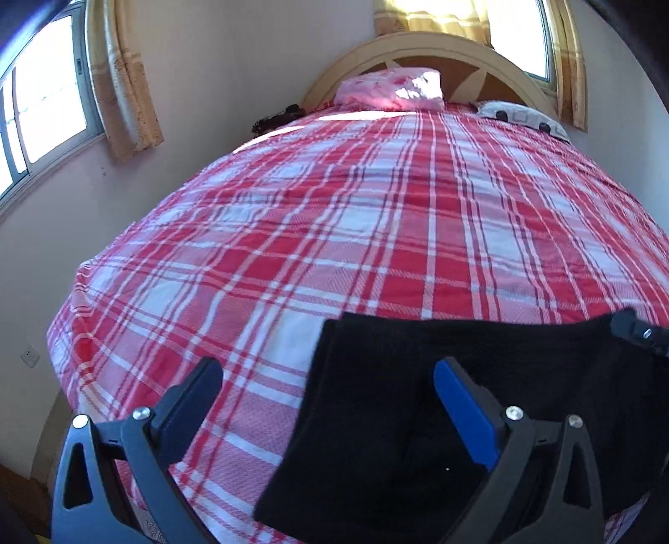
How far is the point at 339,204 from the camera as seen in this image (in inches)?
12.24

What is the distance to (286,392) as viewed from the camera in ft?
0.488

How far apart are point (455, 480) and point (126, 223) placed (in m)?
1.460

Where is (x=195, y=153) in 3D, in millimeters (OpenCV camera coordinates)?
(-818, -821, 1289)

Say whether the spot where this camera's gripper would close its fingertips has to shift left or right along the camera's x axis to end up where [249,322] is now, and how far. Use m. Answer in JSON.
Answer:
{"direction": "left", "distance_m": 0.060}

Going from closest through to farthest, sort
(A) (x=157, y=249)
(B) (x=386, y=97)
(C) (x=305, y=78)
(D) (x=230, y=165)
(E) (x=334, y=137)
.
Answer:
(A) (x=157, y=249) → (D) (x=230, y=165) → (E) (x=334, y=137) → (B) (x=386, y=97) → (C) (x=305, y=78)

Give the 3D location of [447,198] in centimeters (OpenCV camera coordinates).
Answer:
(15.8, -11.4, 29.7)

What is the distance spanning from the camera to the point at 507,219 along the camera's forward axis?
0.257m

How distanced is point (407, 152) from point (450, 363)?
0.448m

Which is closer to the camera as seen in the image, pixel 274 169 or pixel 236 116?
pixel 274 169

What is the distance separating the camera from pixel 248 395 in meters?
0.150

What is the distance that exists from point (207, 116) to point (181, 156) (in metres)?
0.370

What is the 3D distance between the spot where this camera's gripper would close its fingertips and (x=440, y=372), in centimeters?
5.9

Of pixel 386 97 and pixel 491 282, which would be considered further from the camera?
pixel 386 97

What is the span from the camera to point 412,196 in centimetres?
30.7

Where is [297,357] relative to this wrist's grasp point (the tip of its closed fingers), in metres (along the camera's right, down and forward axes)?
(-0.019, 0.013, 0.035)

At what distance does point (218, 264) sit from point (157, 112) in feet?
4.687

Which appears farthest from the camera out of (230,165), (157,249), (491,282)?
(230,165)

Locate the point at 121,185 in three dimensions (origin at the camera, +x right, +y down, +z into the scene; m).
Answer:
(-1.023, -0.497, 0.896)

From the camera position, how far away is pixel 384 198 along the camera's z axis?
309 mm

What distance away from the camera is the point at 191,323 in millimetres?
198

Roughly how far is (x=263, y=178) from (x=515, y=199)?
0.420 m

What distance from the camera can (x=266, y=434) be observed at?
5.16 inches

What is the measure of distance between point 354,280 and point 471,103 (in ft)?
5.585

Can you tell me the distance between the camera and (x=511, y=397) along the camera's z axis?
0.361ft

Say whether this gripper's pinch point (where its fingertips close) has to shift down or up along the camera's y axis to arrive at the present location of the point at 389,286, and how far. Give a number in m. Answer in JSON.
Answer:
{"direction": "up", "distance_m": 0.034}

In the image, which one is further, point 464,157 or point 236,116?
point 236,116
